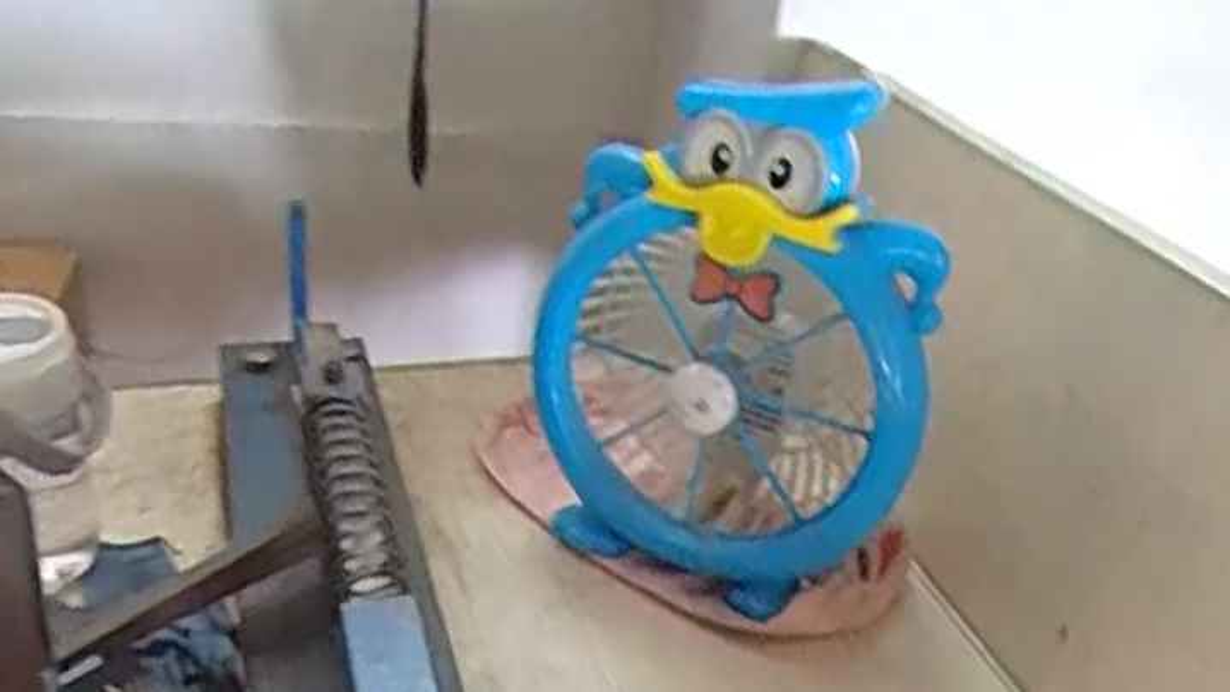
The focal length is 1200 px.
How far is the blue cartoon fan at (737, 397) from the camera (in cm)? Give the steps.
Edges: (754, 84), (754, 621)
Actual span ≈ 30.9 cm
Span in the image = 621 - 84 = 537 px
Depth = focal length * actual span / span in the image = 1200 * 30.9 / 537 = 69.1 cm
